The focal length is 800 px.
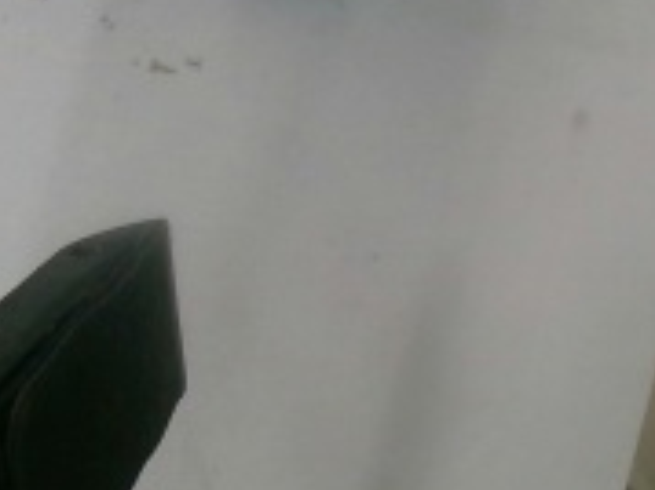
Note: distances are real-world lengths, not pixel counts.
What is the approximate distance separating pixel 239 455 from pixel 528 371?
3.46 inches

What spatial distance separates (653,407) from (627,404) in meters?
0.14

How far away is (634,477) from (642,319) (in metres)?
0.17

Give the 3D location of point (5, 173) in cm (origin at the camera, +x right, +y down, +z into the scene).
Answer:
(-9.4, -2.1, 24.6)

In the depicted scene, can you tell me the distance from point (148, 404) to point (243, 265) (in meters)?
0.15

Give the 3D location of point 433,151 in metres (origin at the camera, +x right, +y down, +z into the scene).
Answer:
(0.032, -0.028, 0.232)

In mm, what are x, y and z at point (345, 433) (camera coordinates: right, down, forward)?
(6, 55, 236)

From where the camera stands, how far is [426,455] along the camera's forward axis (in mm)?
233

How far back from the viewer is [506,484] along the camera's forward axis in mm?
231

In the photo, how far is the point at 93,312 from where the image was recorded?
3.09 inches

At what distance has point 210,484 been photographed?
0.24 meters

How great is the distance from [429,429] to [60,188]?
13.0cm

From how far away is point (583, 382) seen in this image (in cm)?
22.8

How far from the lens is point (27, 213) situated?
9.65 inches

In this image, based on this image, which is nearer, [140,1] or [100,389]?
[100,389]

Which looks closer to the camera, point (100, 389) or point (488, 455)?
point (100, 389)

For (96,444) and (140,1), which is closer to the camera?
(96,444)

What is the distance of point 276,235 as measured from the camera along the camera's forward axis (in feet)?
0.78

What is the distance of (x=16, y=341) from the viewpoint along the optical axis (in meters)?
0.07

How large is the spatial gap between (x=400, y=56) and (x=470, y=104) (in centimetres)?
2.5

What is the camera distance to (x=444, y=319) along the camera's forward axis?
0.23 m
